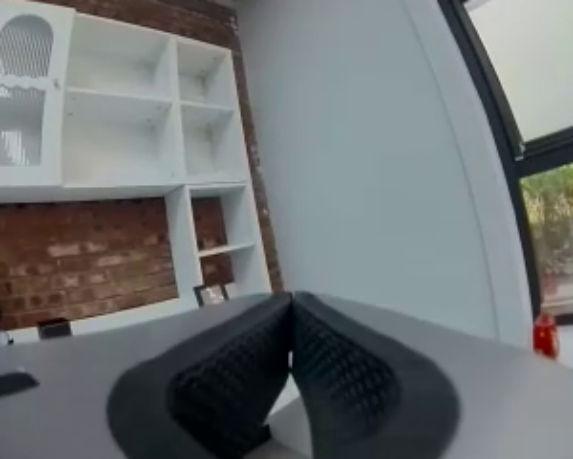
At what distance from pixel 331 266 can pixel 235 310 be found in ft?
4.194

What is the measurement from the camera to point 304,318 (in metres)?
0.105

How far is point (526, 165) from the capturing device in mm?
891

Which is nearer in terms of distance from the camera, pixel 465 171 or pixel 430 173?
pixel 465 171

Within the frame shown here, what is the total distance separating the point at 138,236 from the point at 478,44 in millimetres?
1643

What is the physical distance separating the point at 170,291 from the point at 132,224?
32.6 centimetres

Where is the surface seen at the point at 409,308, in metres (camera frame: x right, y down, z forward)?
(0.471, 0.322, 1.099)

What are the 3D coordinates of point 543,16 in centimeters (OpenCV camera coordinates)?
(106.1, -78.2, 71.2)

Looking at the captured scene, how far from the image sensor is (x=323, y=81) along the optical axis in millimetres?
1190

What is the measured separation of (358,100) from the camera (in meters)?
1.084

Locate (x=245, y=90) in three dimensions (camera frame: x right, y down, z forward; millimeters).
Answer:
(-254, -821, 1584)

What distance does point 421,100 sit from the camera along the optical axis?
90.1cm

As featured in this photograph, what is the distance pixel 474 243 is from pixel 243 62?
62.78 inches

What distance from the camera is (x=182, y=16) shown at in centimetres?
132.3

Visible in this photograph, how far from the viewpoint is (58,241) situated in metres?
0.943

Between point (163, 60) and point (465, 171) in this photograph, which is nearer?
point (465, 171)

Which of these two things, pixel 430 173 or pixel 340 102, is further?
pixel 340 102

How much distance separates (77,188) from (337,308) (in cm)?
94.6

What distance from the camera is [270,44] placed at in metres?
1.401

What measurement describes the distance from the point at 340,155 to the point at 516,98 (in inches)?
31.14

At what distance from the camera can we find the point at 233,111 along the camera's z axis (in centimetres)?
117.1
